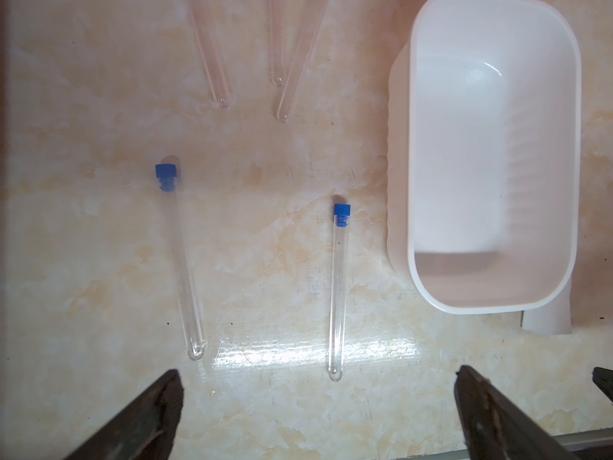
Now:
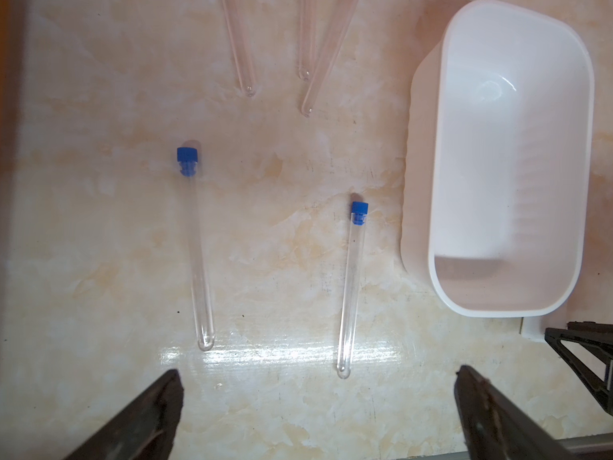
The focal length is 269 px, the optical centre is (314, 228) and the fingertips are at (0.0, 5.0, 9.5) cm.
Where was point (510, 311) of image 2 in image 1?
[503, 305]
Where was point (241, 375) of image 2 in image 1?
[234, 382]
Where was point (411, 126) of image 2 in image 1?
[390, 123]
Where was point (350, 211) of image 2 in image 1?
[333, 214]
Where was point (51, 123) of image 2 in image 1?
[36, 151]
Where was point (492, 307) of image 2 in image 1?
[483, 302]
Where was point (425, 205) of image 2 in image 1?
[403, 204]
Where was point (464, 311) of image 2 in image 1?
[451, 309]
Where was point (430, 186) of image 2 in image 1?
[407, 184]
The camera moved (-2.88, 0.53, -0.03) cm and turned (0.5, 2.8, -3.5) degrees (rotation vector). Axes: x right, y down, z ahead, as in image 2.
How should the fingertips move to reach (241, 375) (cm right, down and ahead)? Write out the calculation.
Same point in image 1: (234, 382)
Lens distortion: small
Corrected for the turn = (234, 382) rotated by (-0.5, -2.8, 3.5) degrees = (209, 382)
Parallax in x = 209 - 241 = -32 px
Pixels from centre = 209 - 314 = -105 px
Depth = (focal length × move right - pixels from centre × move ahead) / parallax = (269 × (-2.88) - (-105) × (-0.03)) / (-32) = (-774.72 - 3.15) / (-32) = -777.87 / (-32) = 24.3 cm
Right of the camera ≈ -6.6 cm
Down from the camera ≈ 12.5 cm
Offset = (right, down, depth) - fingertips = (-6.6, 12.5, 24.3) - (0.0, 5.0, 9.5) = (-6.6, 7.5, 14.8) cm
If I closed now, would that point be between the fingertips? no
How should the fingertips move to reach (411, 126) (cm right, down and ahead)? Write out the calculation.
Same point in image 1: (390, 123)
Lens distortion: small
Corrected for the turn = (390, 123) rotated by (-0.5, -2.8, 3.5) degrees = (382, 131)
Parallax in x = 382 - 411 = -29 px
Pixels from centre = 382 - 314 = 68 px
Depth = (focal length × move right - pixels from centre × move ahead) / parallax = (269 × (-2.88) - 68 × (-0.03)) / (-29) = (-774.72 - (-2.04)) / (-29) = -772.68 / (-29) = 26.6 cm
Right of the camera ≈ 9.6 cm
Down from the camera ≈ -9.4 cm
Offset = (right, down, depth) - fingertips = (9.6, -9.4, 26.6) - (0.0, 5.0, 9.5) = (9.6, -14.4, 17.1) cm
If I closed now, would that point be between the fingertips? no
